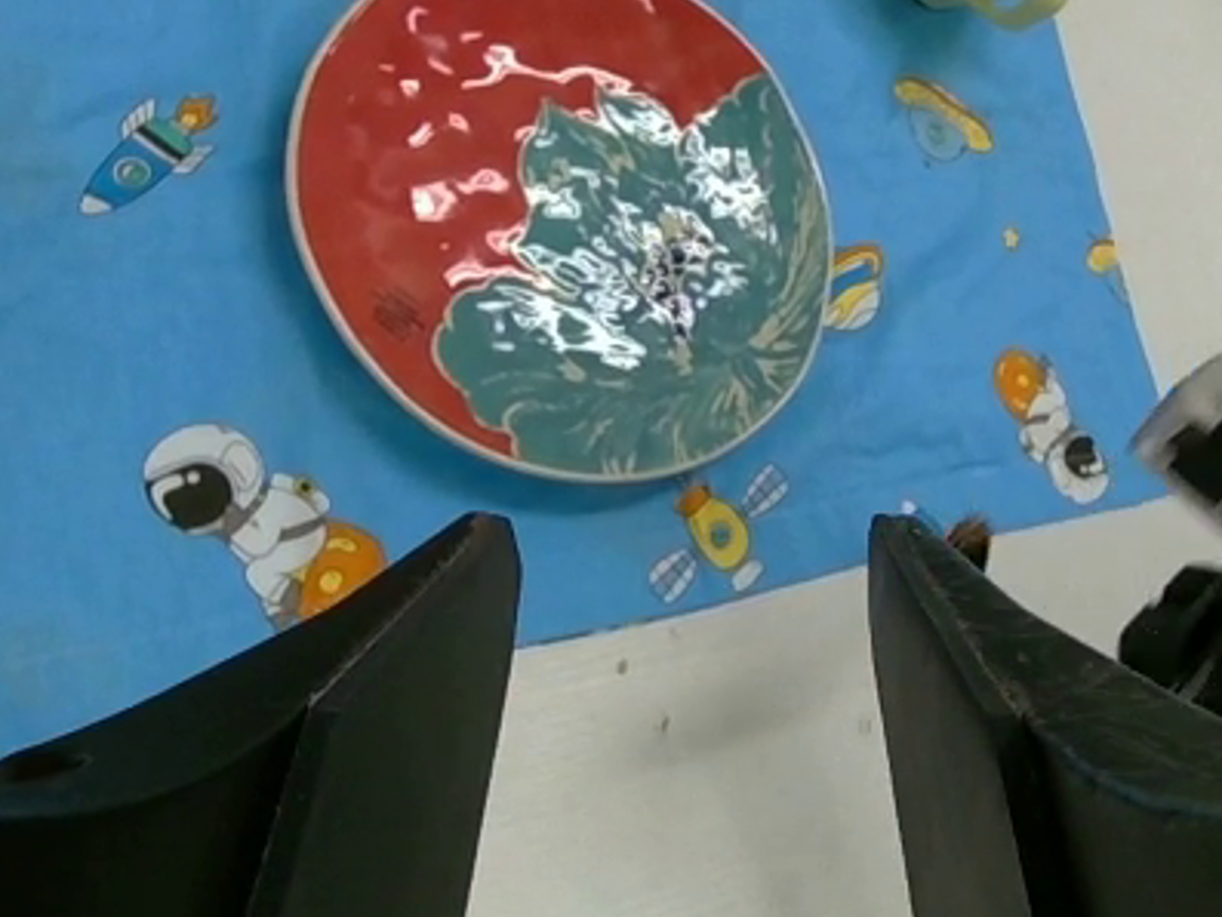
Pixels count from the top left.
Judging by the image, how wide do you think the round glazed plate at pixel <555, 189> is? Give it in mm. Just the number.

211

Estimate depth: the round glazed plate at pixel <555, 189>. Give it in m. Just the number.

0.461

